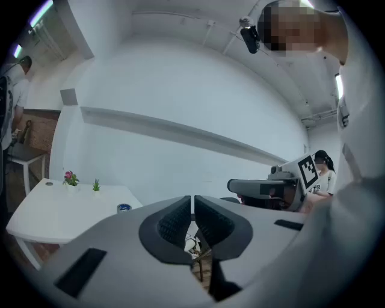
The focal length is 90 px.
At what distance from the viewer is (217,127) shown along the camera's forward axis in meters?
0.912

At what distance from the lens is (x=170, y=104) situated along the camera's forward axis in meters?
0.809

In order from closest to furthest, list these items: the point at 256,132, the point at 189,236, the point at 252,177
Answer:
the point at 189,236
the point at 256,132
the point at 252,177

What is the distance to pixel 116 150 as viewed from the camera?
0.804 meters

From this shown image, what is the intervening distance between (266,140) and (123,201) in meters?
1.780

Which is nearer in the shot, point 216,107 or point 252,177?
point 216,107

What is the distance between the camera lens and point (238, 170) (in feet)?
3.749

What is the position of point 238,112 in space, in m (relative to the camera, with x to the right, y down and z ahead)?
(0.575, -0.503, 1.000)

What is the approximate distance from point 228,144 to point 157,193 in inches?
39.89

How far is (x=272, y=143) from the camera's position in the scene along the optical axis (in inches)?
44.95

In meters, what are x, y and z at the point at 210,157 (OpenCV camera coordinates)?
(0.221, 0.047, 1.055)

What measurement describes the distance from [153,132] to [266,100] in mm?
1876

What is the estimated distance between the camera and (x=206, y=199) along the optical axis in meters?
0.098

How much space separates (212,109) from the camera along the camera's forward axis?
2.997ft

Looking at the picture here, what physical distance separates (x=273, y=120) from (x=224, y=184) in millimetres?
1378

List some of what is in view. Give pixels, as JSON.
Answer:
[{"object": "table", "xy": [54, 214]}]

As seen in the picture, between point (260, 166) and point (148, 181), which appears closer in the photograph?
point (148, 181)

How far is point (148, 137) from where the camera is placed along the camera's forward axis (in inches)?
35.26
